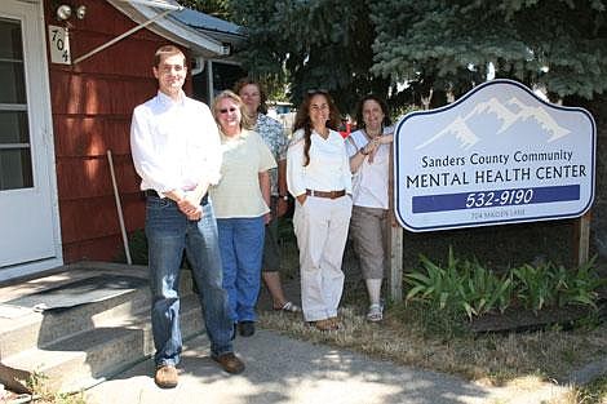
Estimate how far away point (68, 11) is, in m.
5.004
